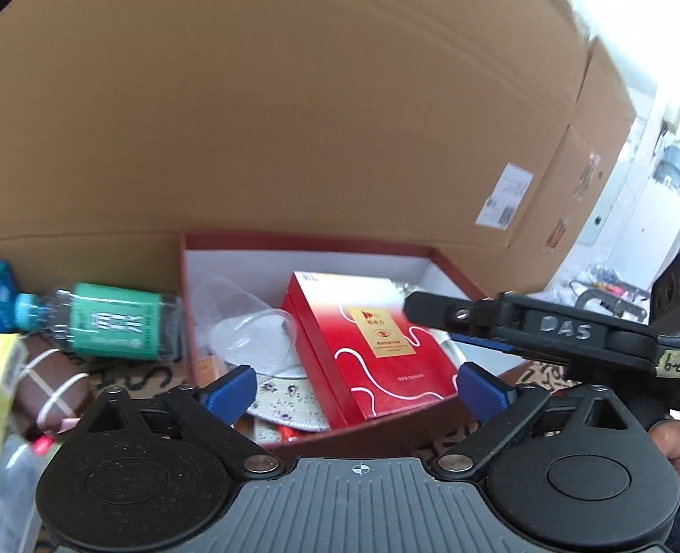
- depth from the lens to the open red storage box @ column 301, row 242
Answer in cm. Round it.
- 30 centimeters
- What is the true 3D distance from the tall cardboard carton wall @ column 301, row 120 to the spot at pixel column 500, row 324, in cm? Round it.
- 21 centimeters
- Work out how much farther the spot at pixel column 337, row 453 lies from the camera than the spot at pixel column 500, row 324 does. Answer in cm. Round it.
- 7 centimeters
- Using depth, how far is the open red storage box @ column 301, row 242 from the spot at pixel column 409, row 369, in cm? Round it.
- 15 centimeters
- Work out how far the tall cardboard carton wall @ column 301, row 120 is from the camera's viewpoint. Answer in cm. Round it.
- 24 centimeters
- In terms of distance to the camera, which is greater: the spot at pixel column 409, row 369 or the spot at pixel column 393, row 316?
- the spot at pixel column 393, row 316
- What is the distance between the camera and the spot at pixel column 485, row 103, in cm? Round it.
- 29 centimeters
